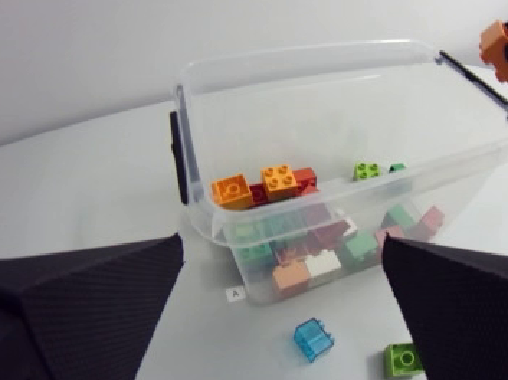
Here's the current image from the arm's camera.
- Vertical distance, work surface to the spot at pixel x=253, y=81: 6.0 inches.
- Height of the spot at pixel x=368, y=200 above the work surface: 6.7 inches.
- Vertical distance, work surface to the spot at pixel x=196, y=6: 6.3 inches.
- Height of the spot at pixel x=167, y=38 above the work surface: 4.4 inches.
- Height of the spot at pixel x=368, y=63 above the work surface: 6.1 inches.
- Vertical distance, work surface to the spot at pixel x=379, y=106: 3.9 inches.
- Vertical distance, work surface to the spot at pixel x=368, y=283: 0.0 inches.
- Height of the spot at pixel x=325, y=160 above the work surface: 1.4 inches.
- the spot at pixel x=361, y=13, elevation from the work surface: 4.7 inches.
